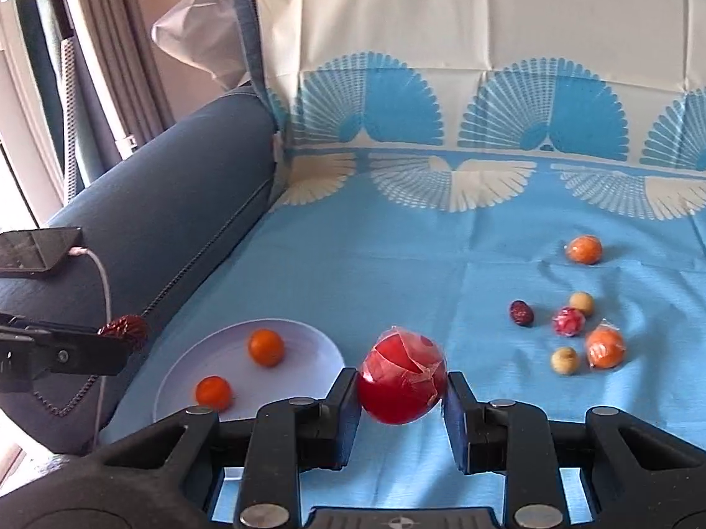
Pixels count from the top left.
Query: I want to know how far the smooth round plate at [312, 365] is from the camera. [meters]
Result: 0.461 m
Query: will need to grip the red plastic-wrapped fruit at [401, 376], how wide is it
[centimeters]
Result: 2.4 cm
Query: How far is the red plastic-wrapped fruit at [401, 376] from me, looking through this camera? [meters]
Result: 0.127 m
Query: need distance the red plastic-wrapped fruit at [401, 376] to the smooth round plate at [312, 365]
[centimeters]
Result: 35.2 cm
